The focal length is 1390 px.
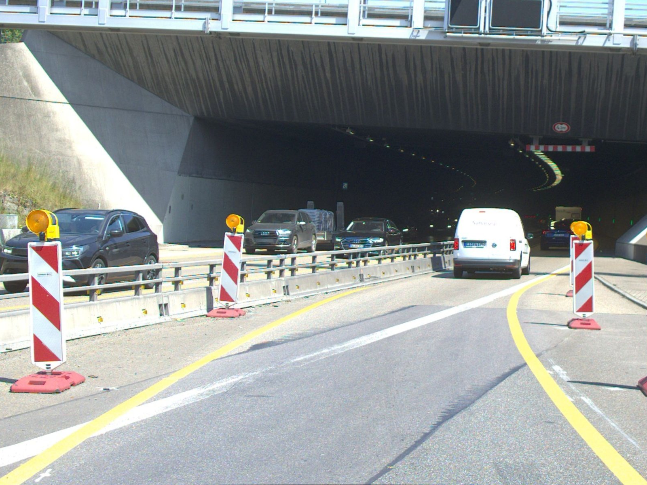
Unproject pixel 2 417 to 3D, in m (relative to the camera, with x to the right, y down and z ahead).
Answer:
(-2.38, 1.29, 10.26)

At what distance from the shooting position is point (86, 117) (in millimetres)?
58947

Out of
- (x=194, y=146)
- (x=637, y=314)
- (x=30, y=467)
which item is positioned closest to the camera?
(x=30, y=467)

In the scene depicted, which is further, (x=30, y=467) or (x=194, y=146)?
(x=194, y=146)

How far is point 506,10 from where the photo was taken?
37085 mm

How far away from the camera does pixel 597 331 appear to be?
63.0 feet

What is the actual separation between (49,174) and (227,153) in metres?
12.5

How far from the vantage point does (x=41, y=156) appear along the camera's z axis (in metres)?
56.6

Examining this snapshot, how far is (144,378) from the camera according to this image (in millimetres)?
12669

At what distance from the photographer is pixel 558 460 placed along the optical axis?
8.91m

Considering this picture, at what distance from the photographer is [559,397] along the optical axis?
1210 centimetres

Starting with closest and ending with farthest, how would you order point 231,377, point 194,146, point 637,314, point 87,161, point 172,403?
1. point 172,403
2. point 231,377
3. point 637,314
4. point 87,161
5. point 194,146

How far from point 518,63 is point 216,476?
165 feet

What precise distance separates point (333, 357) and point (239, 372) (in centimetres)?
178

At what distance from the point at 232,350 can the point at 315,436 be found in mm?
5921

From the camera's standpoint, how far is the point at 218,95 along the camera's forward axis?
204ft

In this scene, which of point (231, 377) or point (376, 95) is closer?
point (231, 377)

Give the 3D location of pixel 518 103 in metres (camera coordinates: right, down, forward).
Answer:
(8.30, -5.88, 59.11)

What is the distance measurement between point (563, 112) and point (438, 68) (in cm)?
584

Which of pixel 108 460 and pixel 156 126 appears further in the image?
pixel 156 126

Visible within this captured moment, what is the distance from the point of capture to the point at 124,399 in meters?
11.4

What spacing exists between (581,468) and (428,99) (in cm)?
5191

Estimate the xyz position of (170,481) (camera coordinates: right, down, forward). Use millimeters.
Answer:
(-876, 1355, 7903)
